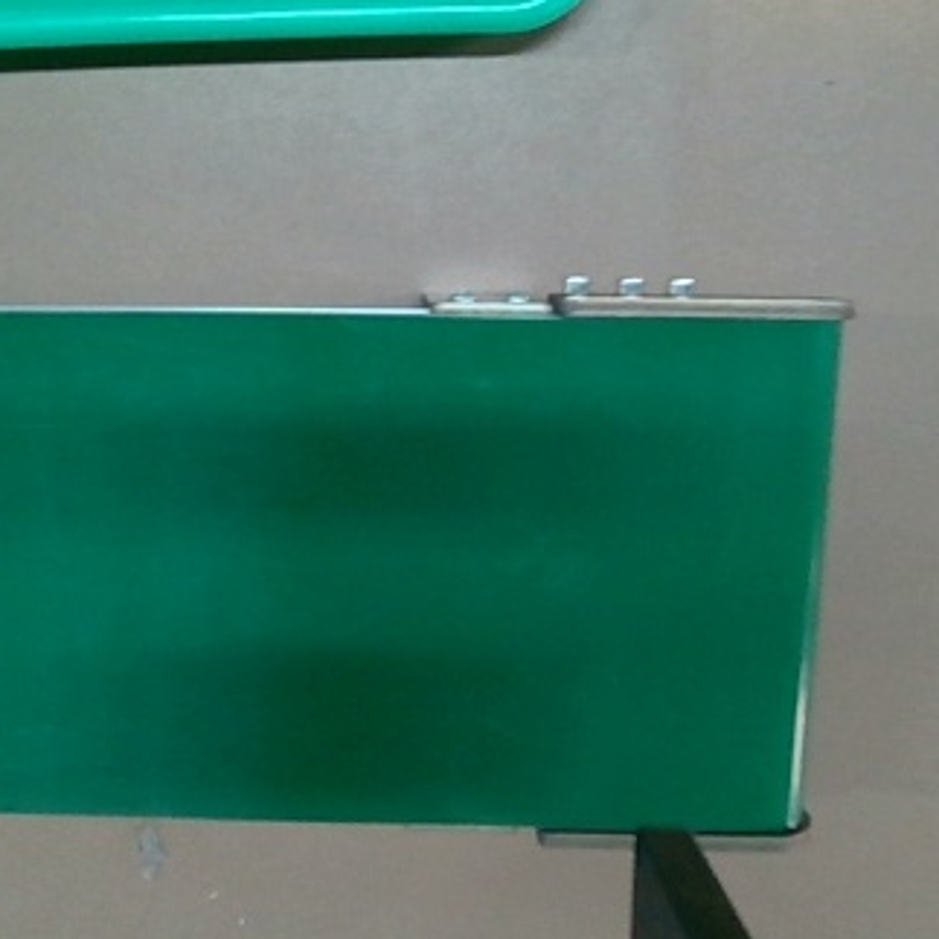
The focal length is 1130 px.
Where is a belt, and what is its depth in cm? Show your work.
Position in the image: (123, 559)
Edge pixels: (148, 312), (148, 815)
Span in the image = 815 - 312 = 503 px
Actual span ~ 14.7 cm
Depth = focal length * actual span / span in the image = 1130 * 14.7 / 503 = 33.0 cm
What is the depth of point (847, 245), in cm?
36.3
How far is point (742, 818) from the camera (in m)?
0.329
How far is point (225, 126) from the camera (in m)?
0.363
